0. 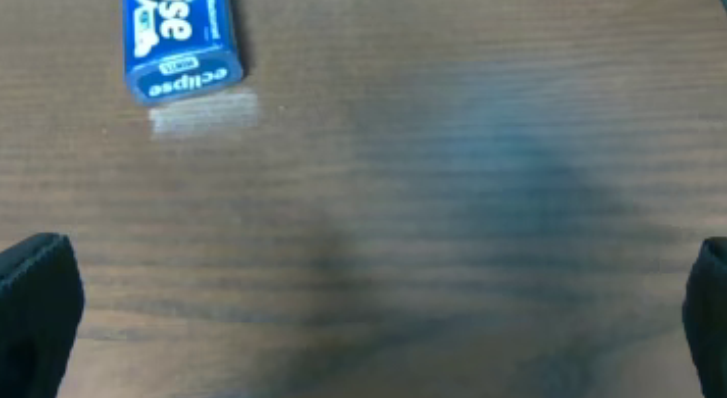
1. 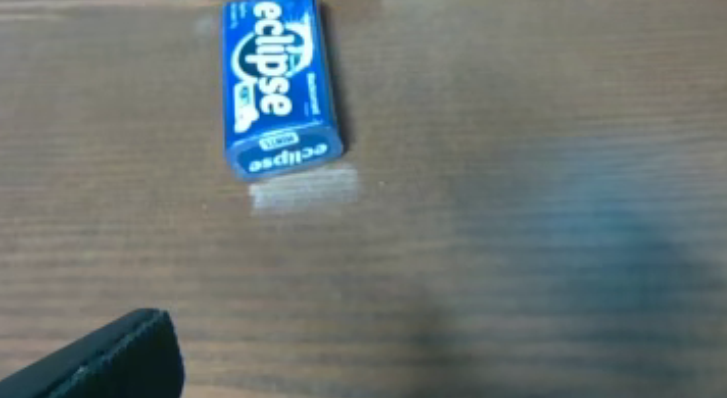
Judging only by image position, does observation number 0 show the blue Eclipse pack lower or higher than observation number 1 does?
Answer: Higher.
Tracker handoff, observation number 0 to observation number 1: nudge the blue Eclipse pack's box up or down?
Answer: Down.
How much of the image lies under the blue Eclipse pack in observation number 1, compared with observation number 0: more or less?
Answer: Less.
